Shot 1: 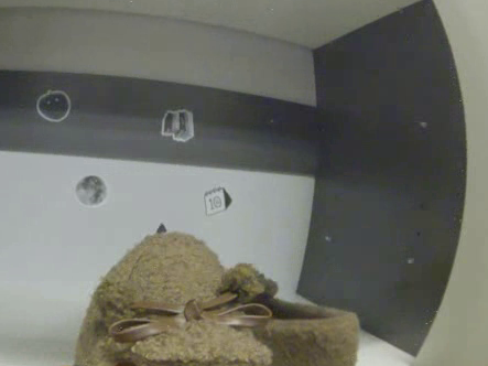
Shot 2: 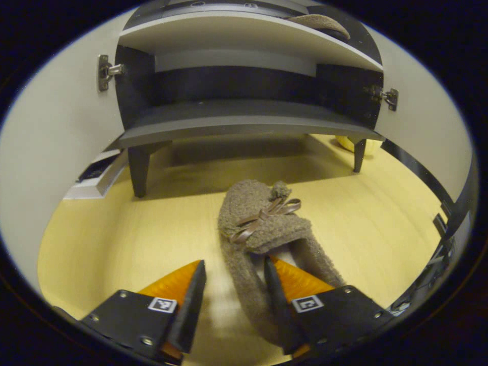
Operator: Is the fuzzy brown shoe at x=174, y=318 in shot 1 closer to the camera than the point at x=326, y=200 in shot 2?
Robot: Yes.
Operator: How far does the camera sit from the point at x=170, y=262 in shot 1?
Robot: 191 millimetres.
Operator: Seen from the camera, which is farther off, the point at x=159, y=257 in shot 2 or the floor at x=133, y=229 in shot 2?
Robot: The floor at x=133, y=229 in shot 2.
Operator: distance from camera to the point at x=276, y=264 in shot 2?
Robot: 128 millimetres.
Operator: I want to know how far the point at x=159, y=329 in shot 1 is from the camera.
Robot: 129 millimetres.
